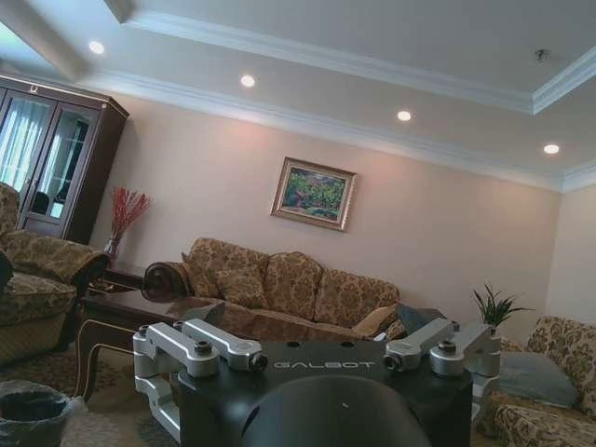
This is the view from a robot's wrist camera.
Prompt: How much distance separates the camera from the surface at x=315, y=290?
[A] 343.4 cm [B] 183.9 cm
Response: A

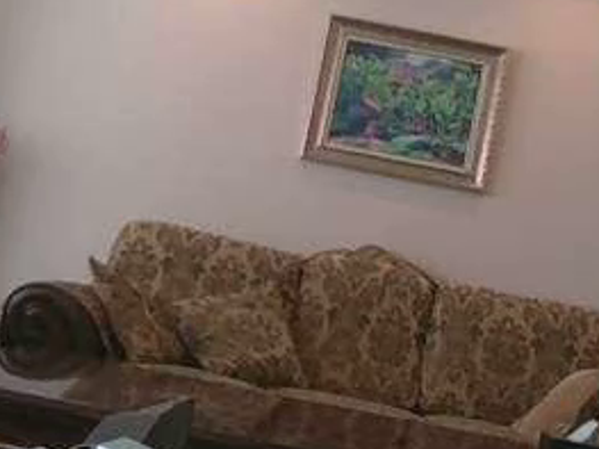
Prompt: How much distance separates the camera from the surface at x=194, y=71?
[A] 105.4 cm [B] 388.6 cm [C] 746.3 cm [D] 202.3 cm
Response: B

